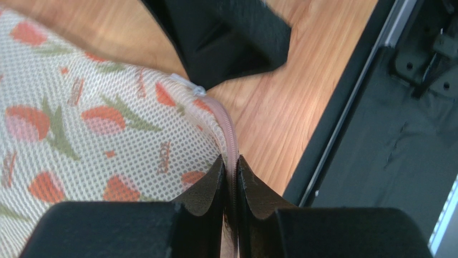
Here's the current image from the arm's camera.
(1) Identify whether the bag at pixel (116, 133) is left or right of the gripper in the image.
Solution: left
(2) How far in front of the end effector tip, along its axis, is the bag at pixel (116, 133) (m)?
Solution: 0.025
